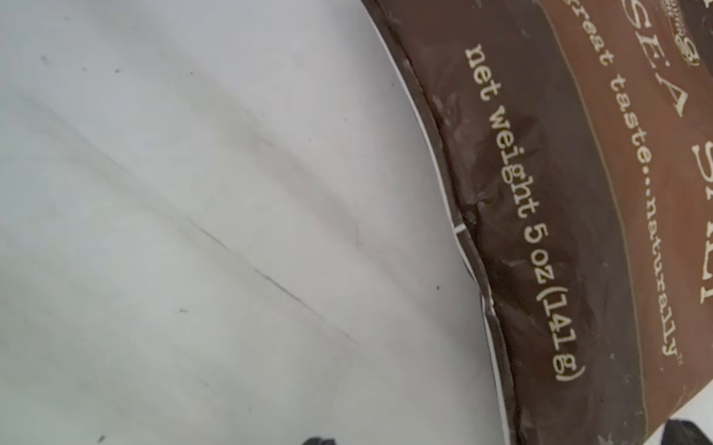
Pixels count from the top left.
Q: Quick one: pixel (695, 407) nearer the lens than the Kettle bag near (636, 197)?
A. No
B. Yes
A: A
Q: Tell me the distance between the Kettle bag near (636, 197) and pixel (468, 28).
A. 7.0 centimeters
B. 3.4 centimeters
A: A
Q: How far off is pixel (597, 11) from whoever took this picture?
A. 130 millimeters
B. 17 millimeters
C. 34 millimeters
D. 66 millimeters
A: A
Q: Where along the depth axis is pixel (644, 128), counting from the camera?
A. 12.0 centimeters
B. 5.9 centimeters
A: A
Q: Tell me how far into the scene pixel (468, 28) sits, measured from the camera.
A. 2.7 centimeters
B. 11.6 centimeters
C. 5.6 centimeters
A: B
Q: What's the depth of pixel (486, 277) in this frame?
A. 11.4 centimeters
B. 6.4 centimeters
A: A
